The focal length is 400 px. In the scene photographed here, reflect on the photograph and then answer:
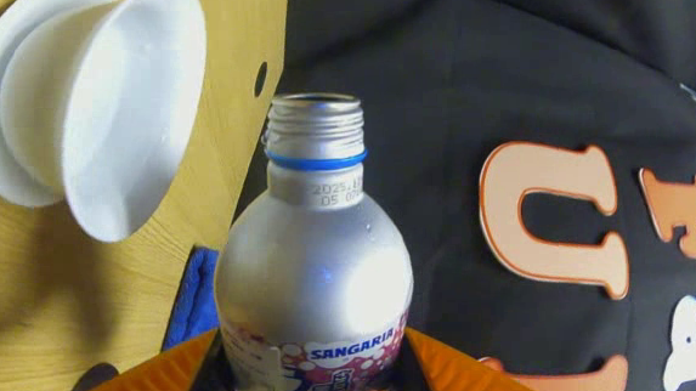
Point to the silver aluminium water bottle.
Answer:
(312,292)

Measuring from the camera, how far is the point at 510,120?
2.063ft

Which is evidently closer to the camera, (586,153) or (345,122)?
(345,122)

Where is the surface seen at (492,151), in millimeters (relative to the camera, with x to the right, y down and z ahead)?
(235, -77, 598)

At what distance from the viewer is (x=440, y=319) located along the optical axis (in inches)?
18.66

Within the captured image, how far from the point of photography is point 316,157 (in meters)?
0.10

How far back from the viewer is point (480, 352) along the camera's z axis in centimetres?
45.4

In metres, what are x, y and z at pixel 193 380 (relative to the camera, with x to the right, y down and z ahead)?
(-0.046, 0.067, 0.102)

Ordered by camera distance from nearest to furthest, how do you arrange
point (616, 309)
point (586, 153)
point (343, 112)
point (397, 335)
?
point (343, 112) → point (397, 335) → point (616, 309) → point (586, 153)

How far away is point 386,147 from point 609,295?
458mm

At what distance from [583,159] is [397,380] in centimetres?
66.0

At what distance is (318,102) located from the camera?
0.09 meters

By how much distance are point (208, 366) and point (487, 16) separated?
0.81 meters

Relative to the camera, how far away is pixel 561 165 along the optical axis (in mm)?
604

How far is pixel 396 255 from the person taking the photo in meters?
0.11

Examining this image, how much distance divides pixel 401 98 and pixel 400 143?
9.5 cm

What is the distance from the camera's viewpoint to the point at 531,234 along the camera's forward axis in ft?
1.76

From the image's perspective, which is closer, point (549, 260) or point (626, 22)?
point (549, 260)
